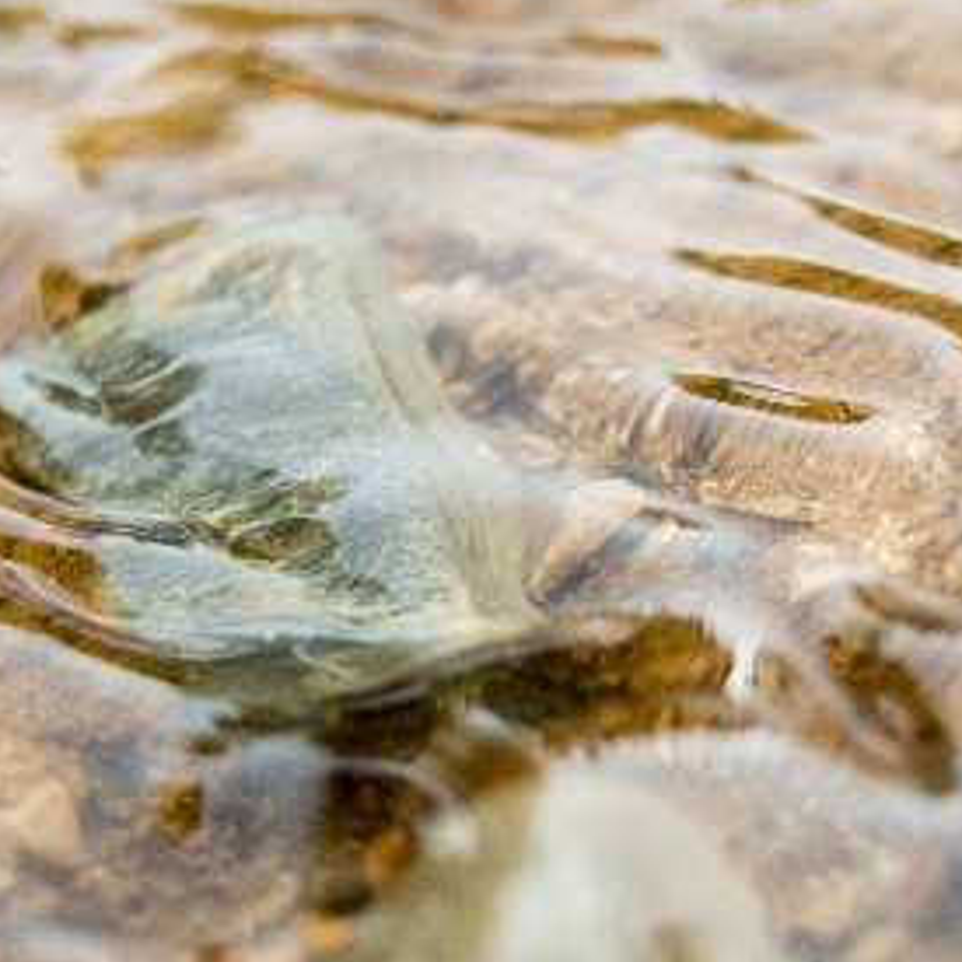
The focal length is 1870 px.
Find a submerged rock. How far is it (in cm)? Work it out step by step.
Location: (260, 463)
Endpoints: (29, 351), (533, 610)
Size in pixels = sqrt((533 - 29)^2 + (610 - 351)^2) = 567 px
True size: about 9.4 cm
Distance = focal length * true size / size in pixels = 1870 * 9.4 / 567 = 31.0 cm
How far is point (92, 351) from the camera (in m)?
0.347
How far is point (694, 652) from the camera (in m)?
0.282
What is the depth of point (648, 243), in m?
0.360
